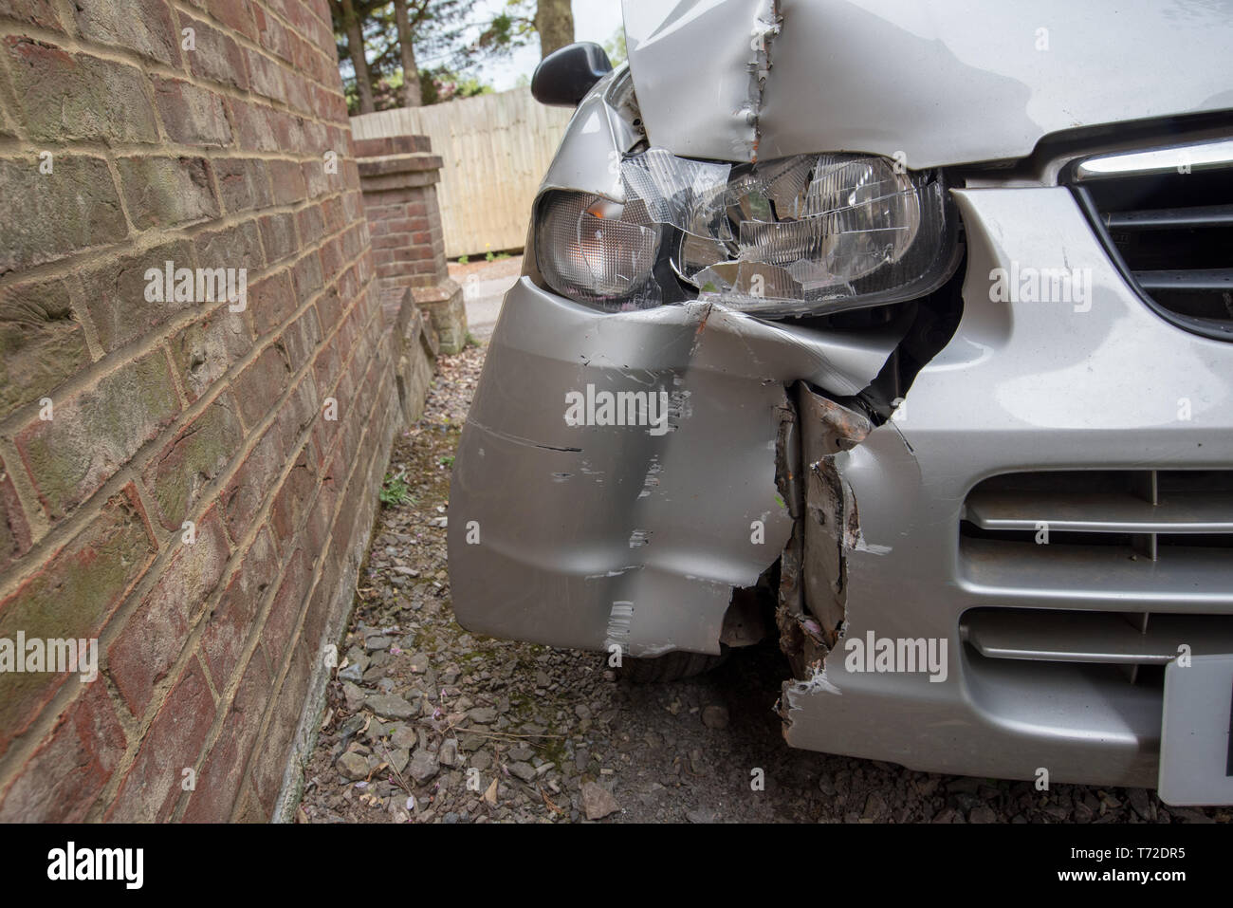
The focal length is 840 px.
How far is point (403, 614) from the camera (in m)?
1.564
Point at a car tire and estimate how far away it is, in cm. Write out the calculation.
Pixel: (669, 666)
Endpoints: (616, 674), (726, 657)
Size in the image = sqrt((726 - 616)^2 + (674 - 657)^2) = 111 px
Actual size: about 17.0 cm
Distance = focal length * actual size / size in the image = 840 * 17.0 / 111 = 128.6 cm
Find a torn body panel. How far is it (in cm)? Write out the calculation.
Pixel: (630, 485)
Endpoints: (460, 615), (900, 329)
Size in the image = sqrt((900 - 460)^2 + (615 - 329)^2) = 525 px
Actual size: about 63.5 cm
Distance = focal length * actual size / size in the image = 840 * 63.5 / 525 = 101.6 cm
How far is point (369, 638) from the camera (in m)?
1.489
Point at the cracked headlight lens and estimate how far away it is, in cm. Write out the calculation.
Pixel: (751, 233)
Endpoints: (537, 241), (954, 230)
Size in the image = sqrt((954 - 537)^2 + (241 - 230)^2) = 417 px
Actual size: about 48.2 cm
Distance = focal length * actual size / size in the image = 840 * 48.2 / 417 = 97.1 cm
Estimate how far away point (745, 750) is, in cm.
123.9
